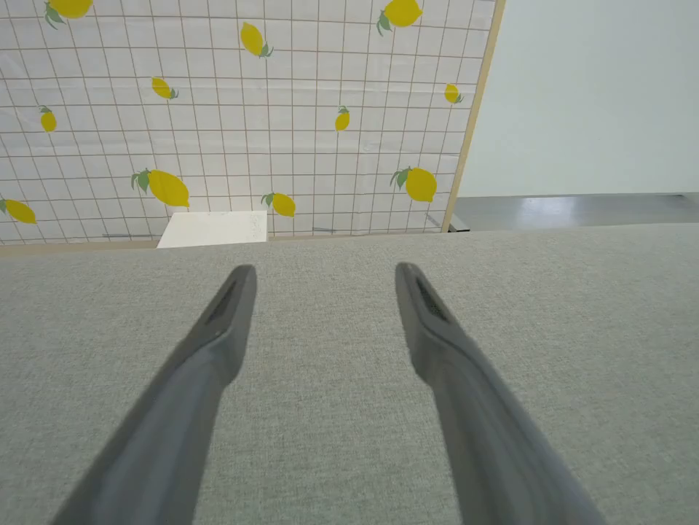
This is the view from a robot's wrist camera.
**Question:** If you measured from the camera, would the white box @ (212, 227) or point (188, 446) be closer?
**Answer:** Closer: point (188, 446)

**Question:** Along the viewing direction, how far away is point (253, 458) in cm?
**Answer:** About 16.8 cm.

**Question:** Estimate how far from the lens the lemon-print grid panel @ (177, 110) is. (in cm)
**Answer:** The depth is 65.7 cm.

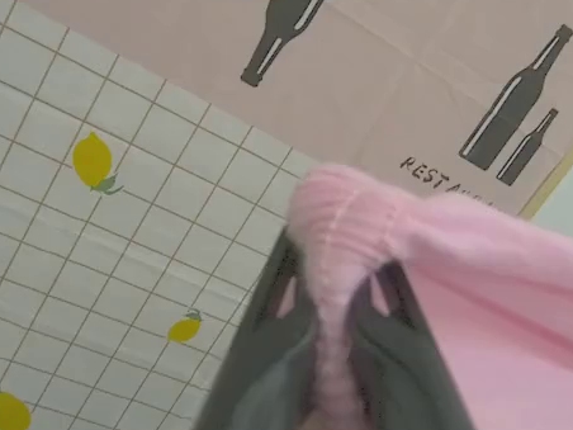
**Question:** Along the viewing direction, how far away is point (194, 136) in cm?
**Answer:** About 63.8 cm.

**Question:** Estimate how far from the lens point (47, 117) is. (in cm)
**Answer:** The depth is 61.8 cm.

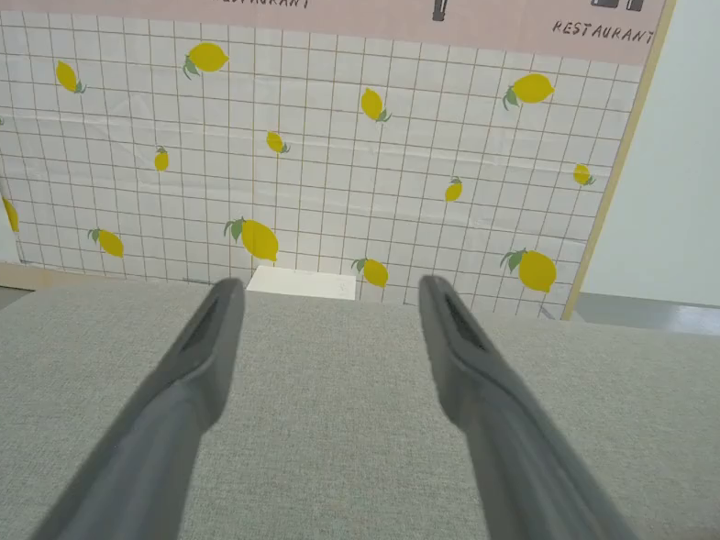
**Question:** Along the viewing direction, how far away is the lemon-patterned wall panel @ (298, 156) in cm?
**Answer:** About 85.8 cm.

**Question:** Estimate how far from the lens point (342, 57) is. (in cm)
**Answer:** The depth is 78.2 cm.

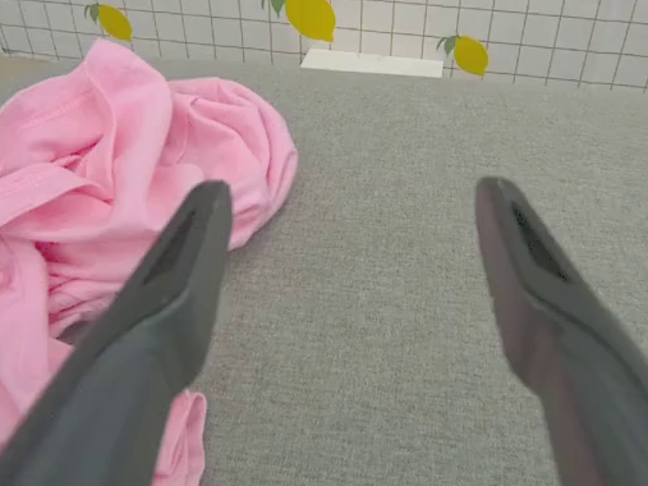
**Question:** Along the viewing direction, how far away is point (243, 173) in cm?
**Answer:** About 29.5 cm.

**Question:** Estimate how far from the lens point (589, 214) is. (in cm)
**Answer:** The depth is 32.0 cm.

